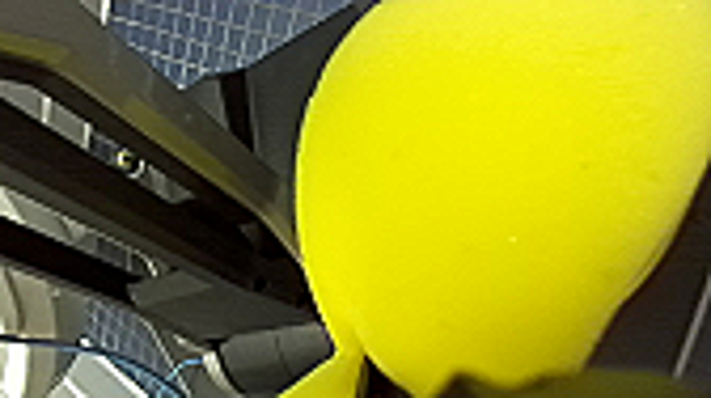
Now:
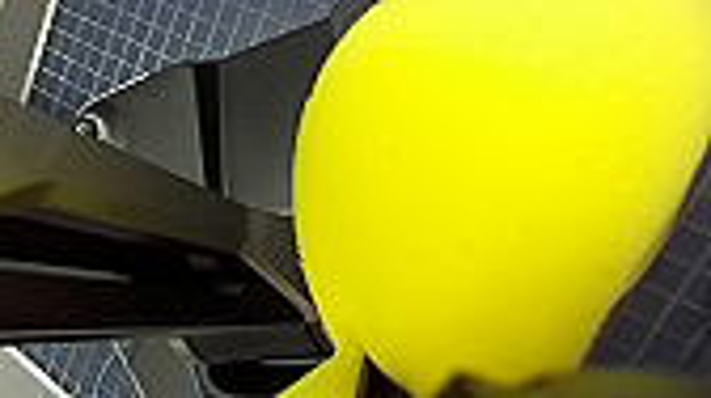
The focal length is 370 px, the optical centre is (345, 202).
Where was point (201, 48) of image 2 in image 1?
[235, 56]
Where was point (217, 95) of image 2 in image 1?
[248, 103]
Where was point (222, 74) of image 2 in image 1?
[250, 81]
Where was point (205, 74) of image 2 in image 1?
[233, 84]
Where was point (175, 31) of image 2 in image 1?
[212, 44]
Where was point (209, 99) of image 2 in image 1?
[240, 108]
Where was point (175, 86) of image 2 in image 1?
[205, 101]
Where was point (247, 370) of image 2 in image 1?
hidden
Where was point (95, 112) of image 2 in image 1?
hidden
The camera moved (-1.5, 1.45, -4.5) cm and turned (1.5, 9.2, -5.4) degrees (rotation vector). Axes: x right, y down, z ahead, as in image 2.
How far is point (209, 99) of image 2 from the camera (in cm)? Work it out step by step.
In image 1: (240, 108)
Lens distortion: small
Without the rotation = (240, 108) rotated by (-1.5, -9.2, 5.4) degrees = (183, 100)
Parallax in x = 183 − 209 = -26 px
Pixels from centre = 183 − 345 = -162 px
Depth = (focal length × move right − pixels from centre × move ahead) / parallax = (370 × (-1.5) − (-162) × (-4.5)) / (-26) = (-555 − 729) / (-26) = -1284 / (-26) = 49.4 cm
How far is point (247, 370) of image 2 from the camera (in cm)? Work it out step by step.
In image 1: hidden, so can't triangulate
Depth by eye ≈ 43.4 cm
